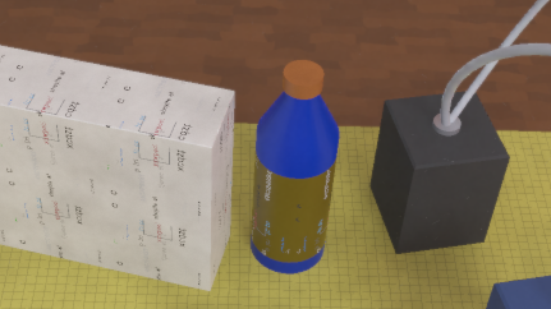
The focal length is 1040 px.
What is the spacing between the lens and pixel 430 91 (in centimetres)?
207.1

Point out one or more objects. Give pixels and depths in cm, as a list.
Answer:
- bottle (294, 174): 80.0 cm
- box (82, 160): 79.0 cm

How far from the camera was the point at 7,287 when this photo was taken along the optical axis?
0.86 metres

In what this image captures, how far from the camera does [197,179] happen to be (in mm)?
775

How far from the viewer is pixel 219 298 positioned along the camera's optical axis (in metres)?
0.86

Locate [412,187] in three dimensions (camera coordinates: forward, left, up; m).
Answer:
(0.845, -0.111, -0.026)

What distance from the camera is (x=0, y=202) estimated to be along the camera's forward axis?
33.44 inches

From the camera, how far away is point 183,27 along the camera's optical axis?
217.5 cm

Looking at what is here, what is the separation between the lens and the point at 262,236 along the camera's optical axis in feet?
2.84

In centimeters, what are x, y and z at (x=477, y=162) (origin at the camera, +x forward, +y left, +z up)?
(84.1, -16.3, -0.7)

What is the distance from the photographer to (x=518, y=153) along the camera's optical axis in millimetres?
1006
